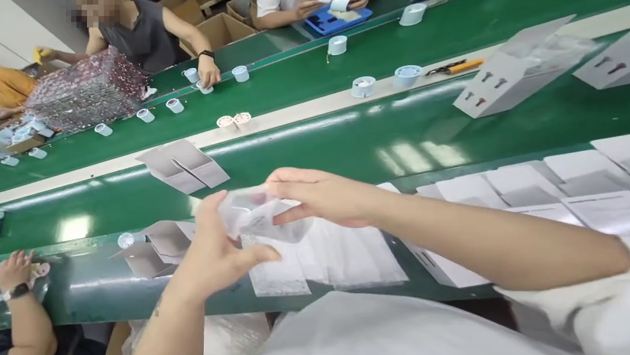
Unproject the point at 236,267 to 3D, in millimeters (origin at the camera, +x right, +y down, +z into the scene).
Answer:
(-77, 123, 248)

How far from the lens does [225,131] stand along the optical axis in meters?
0.748

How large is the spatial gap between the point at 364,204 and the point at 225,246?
0.149 meters

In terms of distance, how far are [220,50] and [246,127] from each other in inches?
22.45

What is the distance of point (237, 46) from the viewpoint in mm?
991

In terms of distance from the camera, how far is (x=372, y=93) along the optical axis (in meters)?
0.800

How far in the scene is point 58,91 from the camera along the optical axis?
0.620m

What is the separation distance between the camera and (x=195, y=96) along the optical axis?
84.9cm

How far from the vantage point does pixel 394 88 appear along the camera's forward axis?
2.642 ft

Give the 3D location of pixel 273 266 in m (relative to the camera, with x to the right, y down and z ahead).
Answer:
(-0.094, 0.267, 0.585)

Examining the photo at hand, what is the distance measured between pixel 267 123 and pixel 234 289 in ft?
2.022

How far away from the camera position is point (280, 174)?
0.957 ft

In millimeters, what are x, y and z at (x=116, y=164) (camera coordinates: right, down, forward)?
(-721, -57, 718)

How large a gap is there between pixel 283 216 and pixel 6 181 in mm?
1924

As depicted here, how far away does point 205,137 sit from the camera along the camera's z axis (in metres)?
0.741

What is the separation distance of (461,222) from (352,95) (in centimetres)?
66.1

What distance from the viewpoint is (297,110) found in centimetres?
78.3
